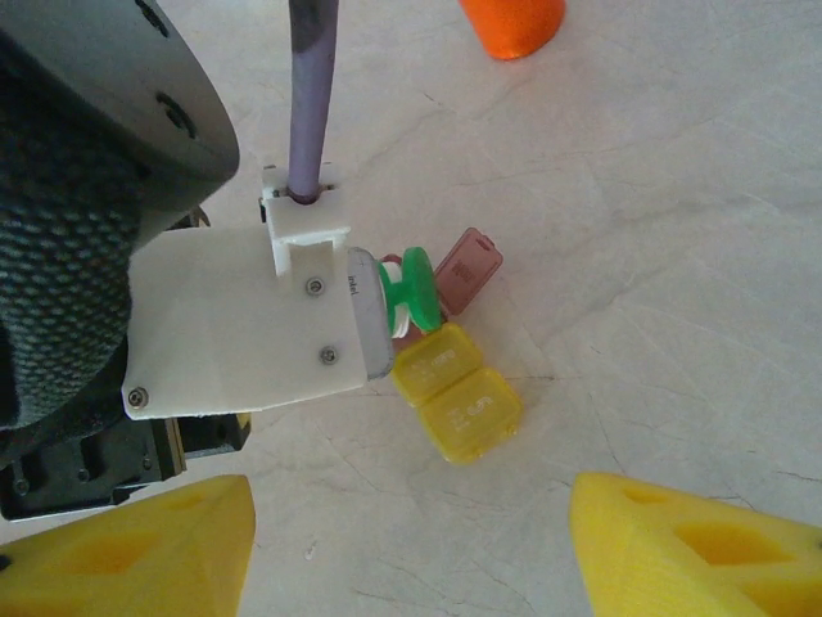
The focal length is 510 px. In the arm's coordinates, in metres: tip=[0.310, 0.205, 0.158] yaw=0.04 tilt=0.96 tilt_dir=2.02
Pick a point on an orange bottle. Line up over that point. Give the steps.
Orange bottle: at (511, 28)
Spot straight below the gripper: (585, 510)
Gap right in the image ≈ 0.002 m
Gap up in the image ≈ 0.248 m
Image right, in the arm's axes = (cos(yaw), sin(yaw)) = (cos(0.04), sin(0.04)) = (0.999, 0.040)
Image up, in the arm's axes = (-sin(yaw), cos(yaw)) = (-0.040, 0.999)
Move = gap right * image right + gap up * image up = 0.002 * (0.999, 0.040) + 0.248 * (-0.040, 0.999) = (-0.008, 0.248) m
Target = tip + move = (0.310, 0.205) + (-0.008, 0.248) = (0.302, 0.453) m
Distance to move = sqrt((-0.008)^2 + 0.248^2) = 0.248 m
Lined up before the move (within 0.02 m)? 0.248 >= 0.02, so no
